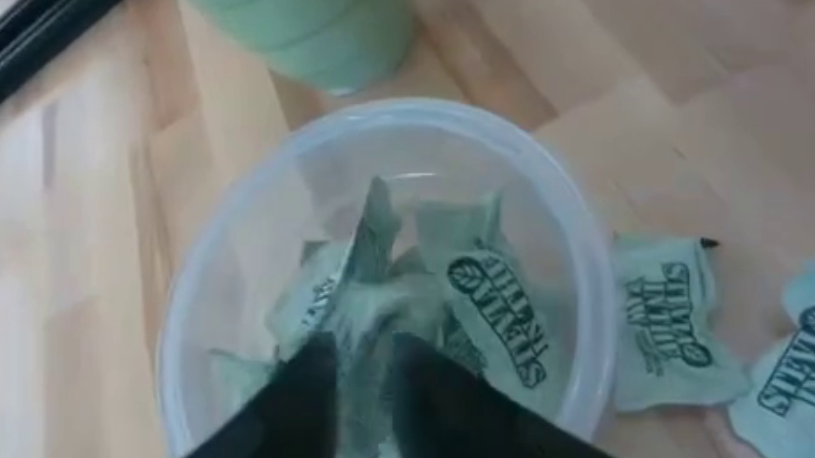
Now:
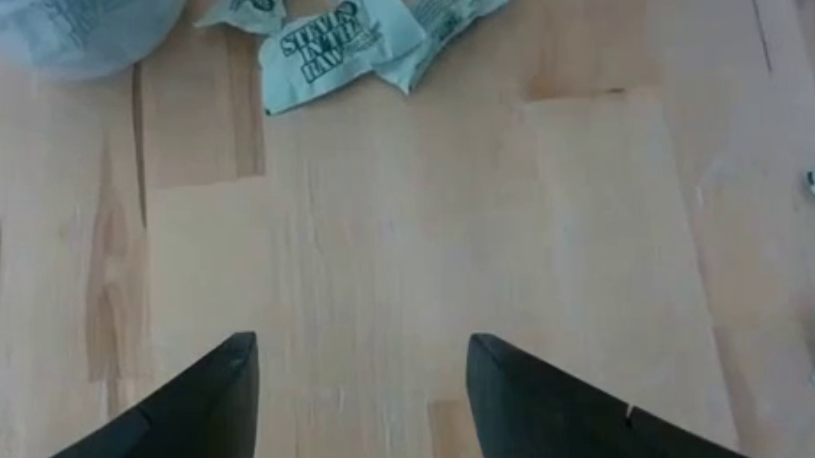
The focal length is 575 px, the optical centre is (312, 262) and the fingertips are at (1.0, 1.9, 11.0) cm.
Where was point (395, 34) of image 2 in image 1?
out of view
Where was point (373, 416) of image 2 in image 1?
out of view
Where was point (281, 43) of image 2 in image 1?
[761, 402]
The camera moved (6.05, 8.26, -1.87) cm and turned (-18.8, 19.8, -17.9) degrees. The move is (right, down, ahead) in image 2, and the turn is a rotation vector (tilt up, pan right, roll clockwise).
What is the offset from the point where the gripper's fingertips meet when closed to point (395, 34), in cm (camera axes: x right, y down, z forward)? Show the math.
In image 1: out of view, so can't triangulate
Estimated depth ~ 19.1 cm
Right of the camera = (x - centre x) * depth / focal length = (395 - 312) * 19.1 / 575 = 2.8 cm
Down from the camera = (y - centre y) * depth / focal length = (34 - 262) * 19.1 / 575 = -7.6 cm
From the fingertips = (right, down, depth) - fingertips = (2.8, -7.6, 19.1) - (1.0, 1.9, 11.0) = (1.8, -9.5, 8.1) cm
Between the fingers? no
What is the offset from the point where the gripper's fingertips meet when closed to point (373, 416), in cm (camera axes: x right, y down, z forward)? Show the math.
In image 1: out of view, so can't triangulate
Estimated depth ~ 17.8 cm
Right of the camera = (x - centre x) * depth / focal length = (373 - 312) * 17.8 / 575 = 1.9 cm
Down from the camera = (y - centre y) * depth / focal length = (416 - 262) * 17.8 / 575 = 4.8 cm
From the fingertips = (right, down, depth) - fingertips = (1.9, 4.8, 17.8) - (1.0, 1.9, 11.0) = (0.9, 2.9, 6.8) cm
Between the fingers? no
